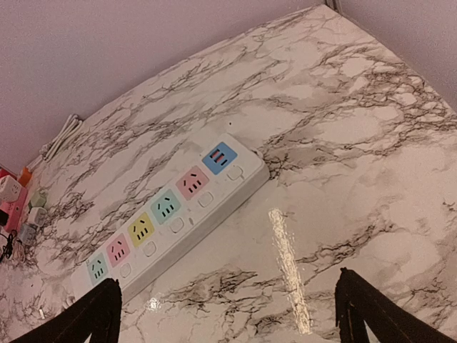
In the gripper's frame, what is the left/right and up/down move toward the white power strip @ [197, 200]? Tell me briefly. Go 27mm left and 57mm down.
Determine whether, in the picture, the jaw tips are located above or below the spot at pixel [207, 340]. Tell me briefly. In the picture, the jaw tips are above the spot at pixel [207, 340].
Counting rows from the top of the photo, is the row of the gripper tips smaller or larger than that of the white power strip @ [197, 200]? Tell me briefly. The row number is larger for the gripper tips.
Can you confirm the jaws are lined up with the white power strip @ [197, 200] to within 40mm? nope
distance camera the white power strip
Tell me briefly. The depth is 264mm.
